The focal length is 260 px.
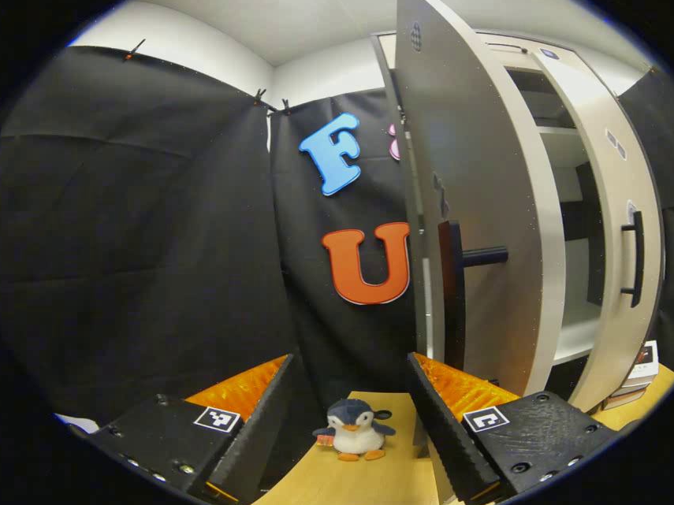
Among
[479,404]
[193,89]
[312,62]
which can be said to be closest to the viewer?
[479,404]

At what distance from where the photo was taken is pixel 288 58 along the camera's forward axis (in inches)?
48.27

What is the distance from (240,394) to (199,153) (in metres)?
0.797

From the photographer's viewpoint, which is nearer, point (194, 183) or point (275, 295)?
point (194, 183)

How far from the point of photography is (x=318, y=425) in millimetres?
891

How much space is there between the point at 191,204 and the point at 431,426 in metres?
0.764

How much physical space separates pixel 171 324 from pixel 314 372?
2.129 feet

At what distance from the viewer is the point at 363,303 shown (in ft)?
2.931

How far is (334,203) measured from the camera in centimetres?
91.0

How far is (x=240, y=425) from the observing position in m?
0.063

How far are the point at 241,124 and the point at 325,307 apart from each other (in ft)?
2.792

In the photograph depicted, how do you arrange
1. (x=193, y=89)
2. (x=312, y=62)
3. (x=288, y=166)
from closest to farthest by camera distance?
(x=193, y=89)
(x=288, y=166)
(x=312, y=62)

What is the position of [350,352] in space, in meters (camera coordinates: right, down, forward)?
(0.048, 0.449, 0.923)

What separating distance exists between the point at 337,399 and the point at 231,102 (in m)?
1.443

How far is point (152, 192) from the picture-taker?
0.527 m

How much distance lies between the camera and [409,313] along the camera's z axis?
848 mm

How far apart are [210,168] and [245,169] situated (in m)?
0.148

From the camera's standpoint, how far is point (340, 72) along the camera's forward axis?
3.571ft

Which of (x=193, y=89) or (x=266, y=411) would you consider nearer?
(x=266, y=411)

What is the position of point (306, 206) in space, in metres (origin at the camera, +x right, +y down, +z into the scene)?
(-0.117, -0.195, 0.930)

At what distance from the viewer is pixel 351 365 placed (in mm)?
927

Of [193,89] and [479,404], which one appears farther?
[193,89]

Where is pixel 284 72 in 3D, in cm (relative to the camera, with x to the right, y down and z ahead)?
(-37.5, -132.7, 122.7)
